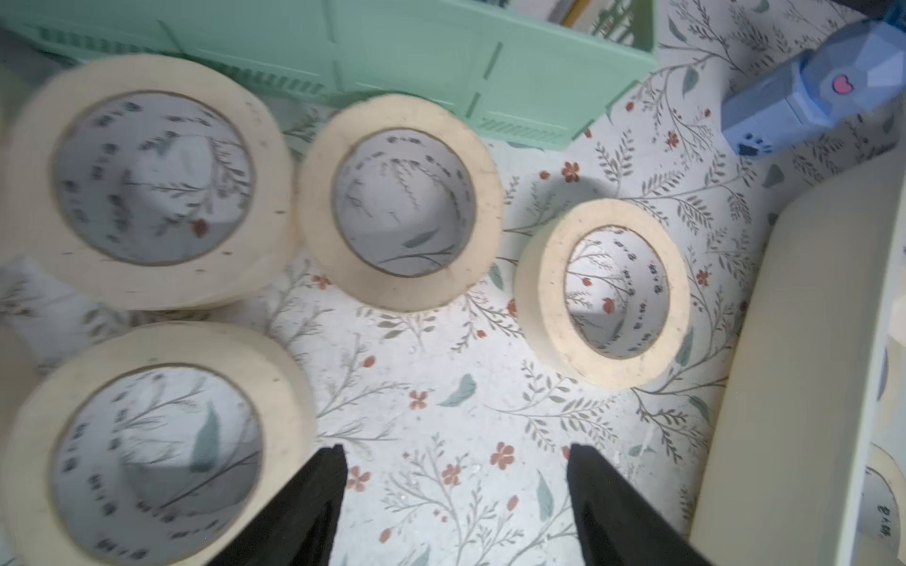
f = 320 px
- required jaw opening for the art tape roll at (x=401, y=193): 4 inches
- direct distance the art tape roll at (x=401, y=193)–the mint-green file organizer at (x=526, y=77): 4 inches
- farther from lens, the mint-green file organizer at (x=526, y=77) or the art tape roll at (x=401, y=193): The art tape roll
